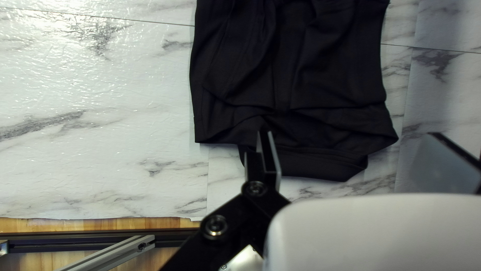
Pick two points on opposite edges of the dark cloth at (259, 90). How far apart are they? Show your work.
True size ≈ 27.8 cm
Endpoints: (191, 90), (384, 90)
Size in the image = 384 - 191 = 193 px
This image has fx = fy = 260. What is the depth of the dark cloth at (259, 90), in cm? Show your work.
Depth = focal length · true size / size in the image = 260 · 27.8 / 193 = 37.5 cm
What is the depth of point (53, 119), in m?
0.348
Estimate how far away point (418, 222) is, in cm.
7.1
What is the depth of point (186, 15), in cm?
35.5
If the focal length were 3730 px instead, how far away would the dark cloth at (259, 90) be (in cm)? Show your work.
Depth = focal length · true size / size in the image = 3730 · 27.8 / 193 = 537.3 cm
